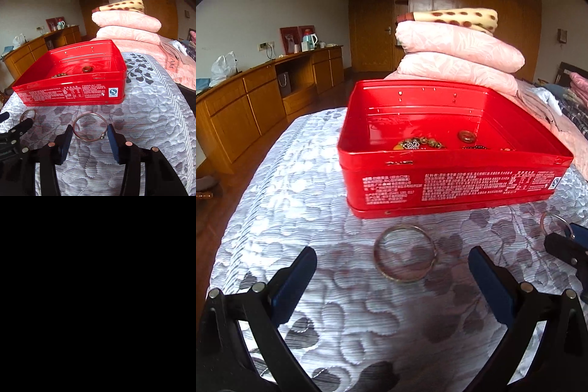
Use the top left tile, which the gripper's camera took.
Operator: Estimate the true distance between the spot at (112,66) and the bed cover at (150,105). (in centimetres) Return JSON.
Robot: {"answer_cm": 16.7}
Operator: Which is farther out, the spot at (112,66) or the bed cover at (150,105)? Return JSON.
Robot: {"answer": "spot at (112,66)"}
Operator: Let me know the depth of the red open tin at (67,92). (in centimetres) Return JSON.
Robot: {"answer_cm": 15.1}
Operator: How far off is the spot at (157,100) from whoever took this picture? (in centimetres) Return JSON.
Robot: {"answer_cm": 16.3}
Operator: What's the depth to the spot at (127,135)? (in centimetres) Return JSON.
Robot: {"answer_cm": 12.6}
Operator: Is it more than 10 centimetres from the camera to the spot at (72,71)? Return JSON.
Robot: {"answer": true}
